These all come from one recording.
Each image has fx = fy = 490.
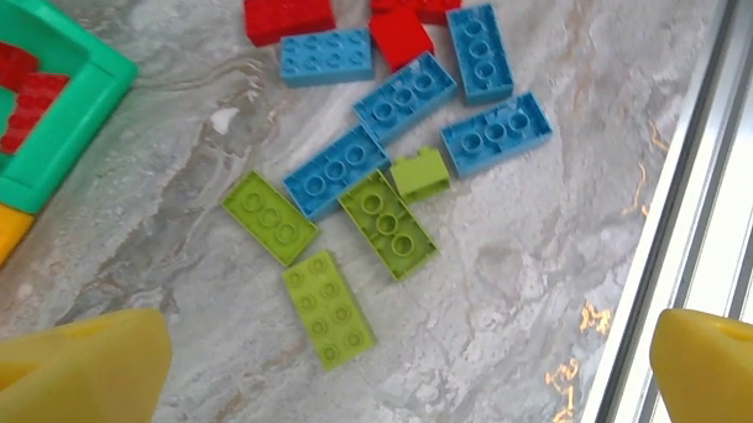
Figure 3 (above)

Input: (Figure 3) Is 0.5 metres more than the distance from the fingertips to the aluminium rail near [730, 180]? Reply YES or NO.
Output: YES
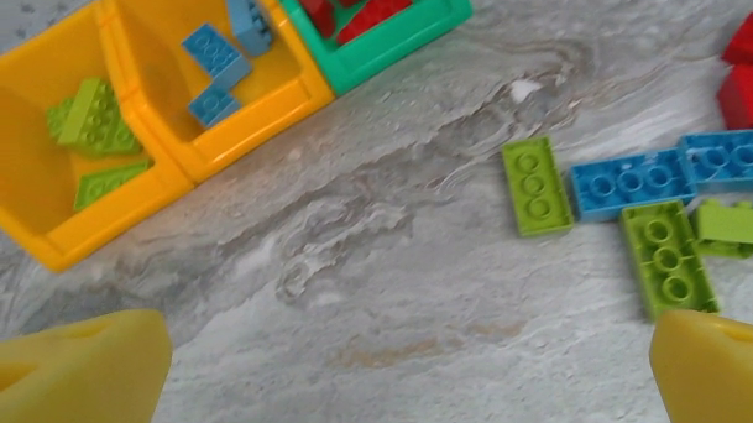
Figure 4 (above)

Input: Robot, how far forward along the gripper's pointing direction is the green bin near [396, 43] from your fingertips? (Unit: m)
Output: 0.286
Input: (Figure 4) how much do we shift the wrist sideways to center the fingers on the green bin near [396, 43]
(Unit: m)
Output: left: 0.009
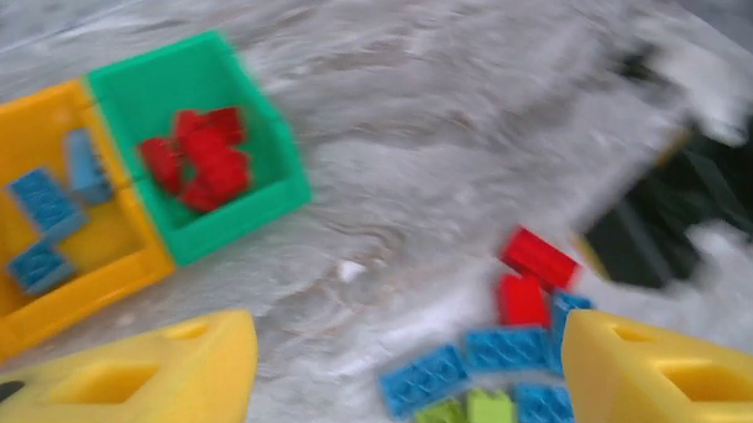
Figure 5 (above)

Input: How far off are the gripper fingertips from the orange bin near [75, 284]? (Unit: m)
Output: 0.350
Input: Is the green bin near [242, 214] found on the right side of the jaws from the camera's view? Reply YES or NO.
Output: NO
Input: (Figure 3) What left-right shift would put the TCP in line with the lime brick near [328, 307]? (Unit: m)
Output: left: 0.047
